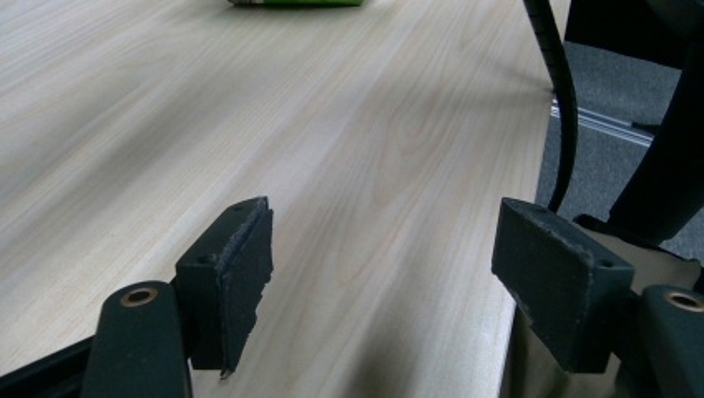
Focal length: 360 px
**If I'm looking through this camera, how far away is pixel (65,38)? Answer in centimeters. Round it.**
23

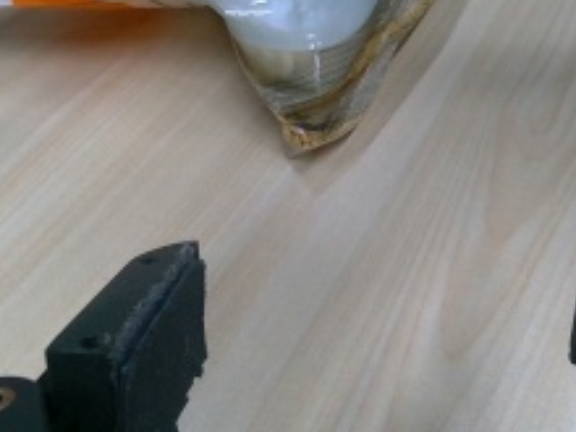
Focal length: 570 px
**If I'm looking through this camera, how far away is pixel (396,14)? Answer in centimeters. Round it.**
21

